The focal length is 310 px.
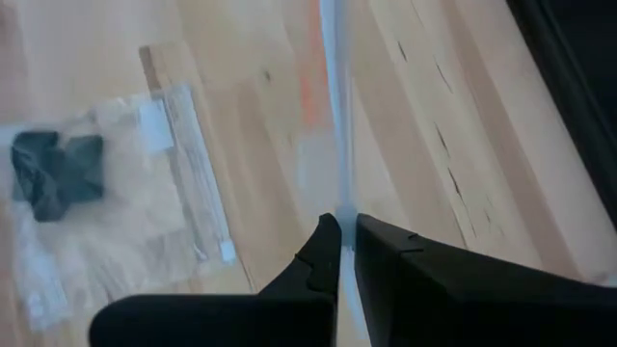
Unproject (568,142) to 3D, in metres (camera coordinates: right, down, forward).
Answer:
(0.244, -0.032, 0.293)

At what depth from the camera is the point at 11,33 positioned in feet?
0.876

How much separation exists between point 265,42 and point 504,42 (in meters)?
0.235

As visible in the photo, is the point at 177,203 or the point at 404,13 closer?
the point at 177,203

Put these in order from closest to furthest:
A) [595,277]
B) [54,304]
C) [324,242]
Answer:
1. [324,242]
2. [54,304]
3. [595,277]

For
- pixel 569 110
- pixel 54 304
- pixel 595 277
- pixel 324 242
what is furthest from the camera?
pixel 569 110

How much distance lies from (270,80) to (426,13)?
0.169 metres

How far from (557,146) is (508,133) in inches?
1.95

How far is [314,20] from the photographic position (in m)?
0.293

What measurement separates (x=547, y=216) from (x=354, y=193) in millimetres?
176

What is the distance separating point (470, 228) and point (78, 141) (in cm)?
33.8

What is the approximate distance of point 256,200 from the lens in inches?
10.22

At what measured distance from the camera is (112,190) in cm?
25.1

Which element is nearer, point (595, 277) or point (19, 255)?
point (19, 255)

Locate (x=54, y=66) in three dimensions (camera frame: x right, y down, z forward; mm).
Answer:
(-220, -94, 265)

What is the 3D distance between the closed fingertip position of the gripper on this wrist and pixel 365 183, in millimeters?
165

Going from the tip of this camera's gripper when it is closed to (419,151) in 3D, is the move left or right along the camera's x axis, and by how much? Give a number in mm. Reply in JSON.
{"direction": "right", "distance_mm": 87}

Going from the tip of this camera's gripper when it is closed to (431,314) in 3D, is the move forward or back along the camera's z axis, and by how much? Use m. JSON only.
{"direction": "back", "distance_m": 0.071}

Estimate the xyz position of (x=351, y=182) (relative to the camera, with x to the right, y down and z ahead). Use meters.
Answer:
(0.035, 0.006, 0.269)

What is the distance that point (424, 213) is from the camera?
26.9cm

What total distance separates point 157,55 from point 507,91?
32.6 centimetres

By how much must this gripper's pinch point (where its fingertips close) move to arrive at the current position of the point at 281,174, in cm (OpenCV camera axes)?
(-3.5, -1.9, 15.6)

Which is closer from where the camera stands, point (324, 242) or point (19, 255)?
point (324, 242)

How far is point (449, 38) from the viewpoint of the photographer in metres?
0.302

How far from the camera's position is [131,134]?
10.26 inches

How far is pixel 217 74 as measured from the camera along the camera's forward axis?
276 millimetres

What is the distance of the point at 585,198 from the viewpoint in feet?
0.931
